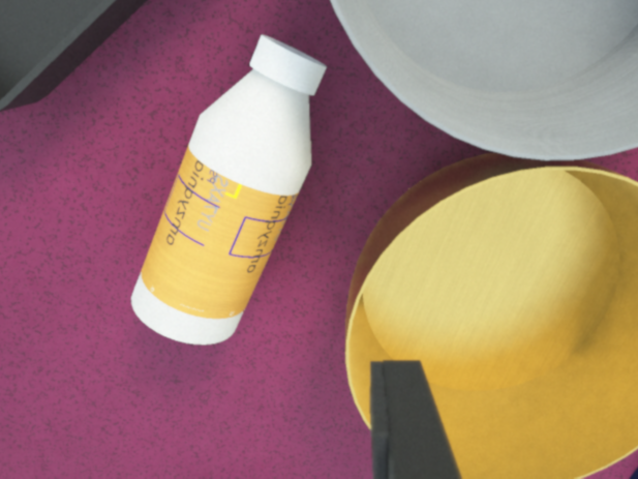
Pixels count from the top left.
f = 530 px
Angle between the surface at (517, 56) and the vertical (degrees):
90
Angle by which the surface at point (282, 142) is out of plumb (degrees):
52
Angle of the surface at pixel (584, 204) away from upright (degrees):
90
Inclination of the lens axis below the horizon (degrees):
68
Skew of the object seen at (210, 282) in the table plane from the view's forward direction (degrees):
22
